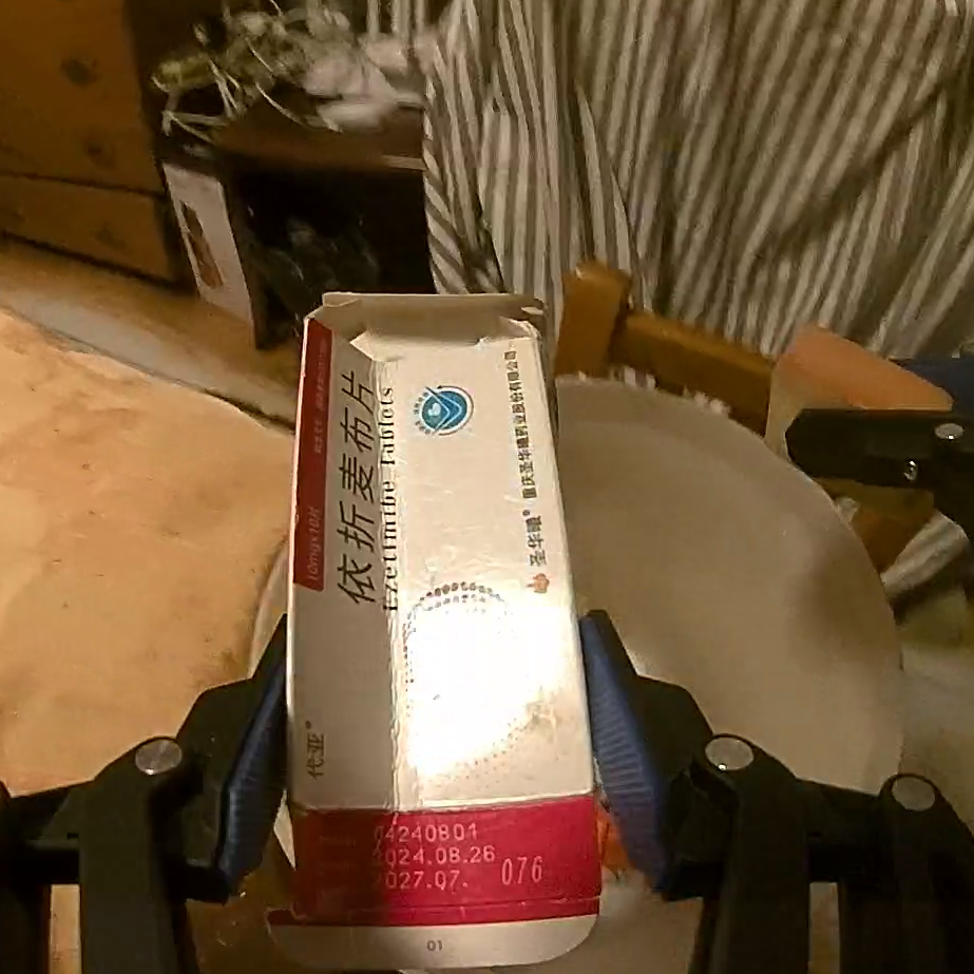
the bin vs the tablet box, which is further away -> bin
What's the actual width across the tablet box (millimeters)? Leave out the unit. -> 51
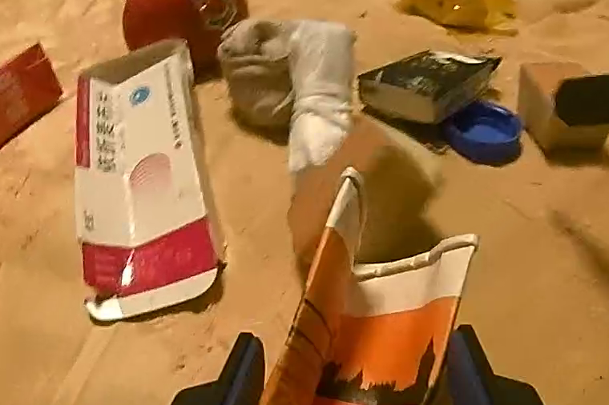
What's the actual width across the blue lid (millimeters)? Leave out the unit. -> 40
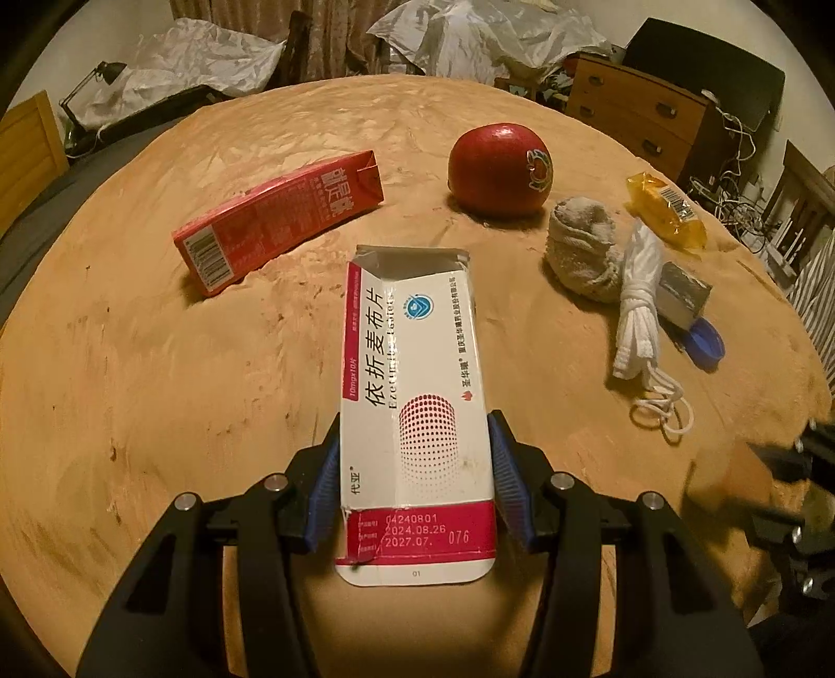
What's the actual width across the white medicine box (millimeters)? Leave out the unit. -> 51
